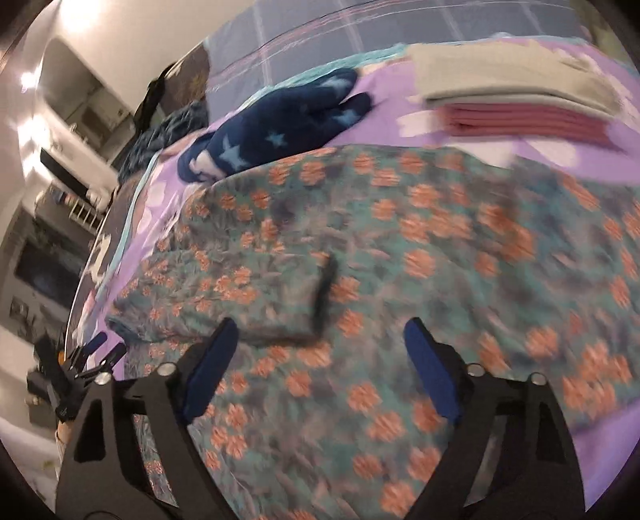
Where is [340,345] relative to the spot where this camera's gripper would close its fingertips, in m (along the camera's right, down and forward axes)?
(0.013, 0.021, 0.020)

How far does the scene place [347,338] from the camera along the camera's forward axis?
0.491 ft

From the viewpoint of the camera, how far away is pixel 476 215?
128 mm

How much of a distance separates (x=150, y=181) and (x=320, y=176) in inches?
27.28

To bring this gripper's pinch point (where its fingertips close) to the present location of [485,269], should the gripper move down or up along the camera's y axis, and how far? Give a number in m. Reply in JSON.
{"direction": "up", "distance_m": 0.029}

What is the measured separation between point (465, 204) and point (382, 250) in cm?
6.5

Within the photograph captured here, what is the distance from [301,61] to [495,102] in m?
0.705

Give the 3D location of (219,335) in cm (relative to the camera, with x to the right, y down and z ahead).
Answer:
(-4.1, 3.3, 9.3)

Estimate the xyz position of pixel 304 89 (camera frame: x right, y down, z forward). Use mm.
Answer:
(-18, -202, 253)

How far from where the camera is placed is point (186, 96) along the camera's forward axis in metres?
0.900

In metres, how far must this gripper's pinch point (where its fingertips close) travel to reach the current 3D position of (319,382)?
0.046

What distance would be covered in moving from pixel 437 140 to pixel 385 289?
138 millimetres

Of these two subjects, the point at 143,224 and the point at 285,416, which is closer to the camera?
the point at 285,416

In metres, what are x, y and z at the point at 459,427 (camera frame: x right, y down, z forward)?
(0.036, 0.044, 0.044)

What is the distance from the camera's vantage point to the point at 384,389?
0.398 feet

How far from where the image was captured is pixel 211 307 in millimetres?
221

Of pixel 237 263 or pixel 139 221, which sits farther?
pixel 139 221

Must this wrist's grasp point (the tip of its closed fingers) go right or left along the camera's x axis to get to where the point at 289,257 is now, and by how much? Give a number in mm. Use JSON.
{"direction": "left", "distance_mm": 25}

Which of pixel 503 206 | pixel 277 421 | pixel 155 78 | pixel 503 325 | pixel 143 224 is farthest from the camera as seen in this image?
pixel 155 78

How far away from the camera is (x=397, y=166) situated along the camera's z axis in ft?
0.571

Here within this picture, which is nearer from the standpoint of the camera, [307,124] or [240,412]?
[240,412]

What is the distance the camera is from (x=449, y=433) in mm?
88

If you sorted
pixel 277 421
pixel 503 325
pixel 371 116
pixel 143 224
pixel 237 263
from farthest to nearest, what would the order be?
pixel 143 224
pixel 371 116
pixel 237 263
pixel 277 421
pixel 503 325

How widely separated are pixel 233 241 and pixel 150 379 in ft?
0.643

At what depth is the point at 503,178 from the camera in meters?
0.121

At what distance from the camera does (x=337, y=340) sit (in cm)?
15.2

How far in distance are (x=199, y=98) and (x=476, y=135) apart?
3.923 feet
